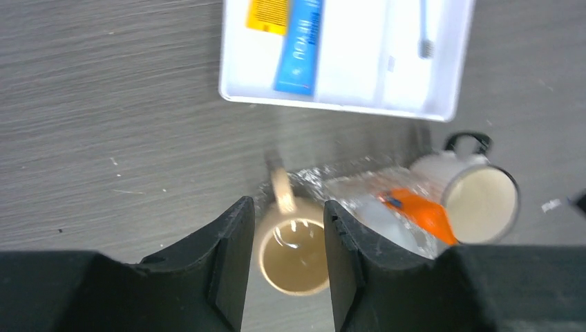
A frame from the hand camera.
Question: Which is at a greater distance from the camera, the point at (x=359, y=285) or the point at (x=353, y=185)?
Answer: point at (x=353, y=185)

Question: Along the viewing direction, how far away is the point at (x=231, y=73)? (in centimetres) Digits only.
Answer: 35.0

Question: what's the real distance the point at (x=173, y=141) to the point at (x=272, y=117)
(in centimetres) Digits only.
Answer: 12.3

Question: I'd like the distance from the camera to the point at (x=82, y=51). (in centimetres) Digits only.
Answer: 33.0

